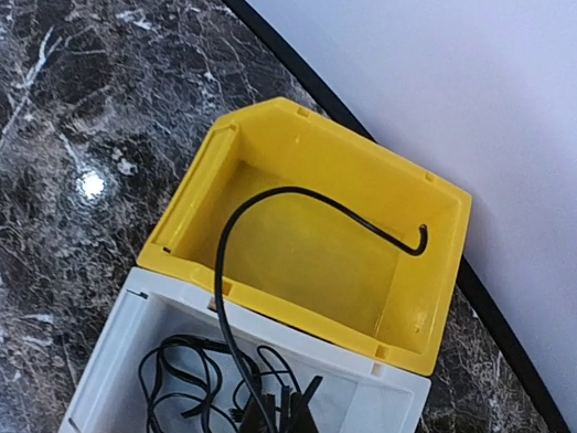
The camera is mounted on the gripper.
(1) Give the depth of the spot at pixel <383, 133> relative to the camera.
[1] 25.6 in [2] 13.0 in
Solution: [2]
(2) How far is the spot at pixel <394, 303> from me, looking through this camera?
[1] 2.3 in [2] 10.2 in [3] 4.8 in [4] 1.1 in
Solution: [2]
(3) Determine the additional camera distance of the spot at pixel <190, 122> over the spot at pixel <456, 12>.
[1] 5.4 in [2] 3.4 in [3] 1.4 in [4] 2.2 in
Solution: [2]
